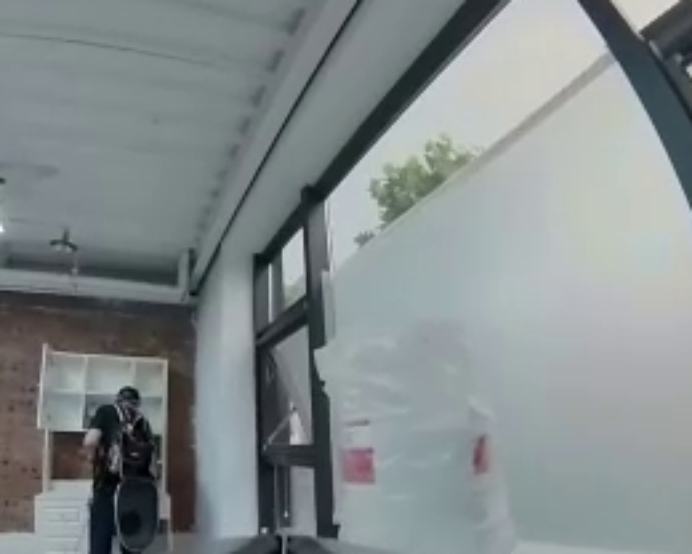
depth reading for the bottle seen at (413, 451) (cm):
54
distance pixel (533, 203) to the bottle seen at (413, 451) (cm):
86
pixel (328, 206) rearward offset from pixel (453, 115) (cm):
83
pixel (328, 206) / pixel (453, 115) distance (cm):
99
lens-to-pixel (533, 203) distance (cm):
112
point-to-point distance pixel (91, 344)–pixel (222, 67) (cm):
264
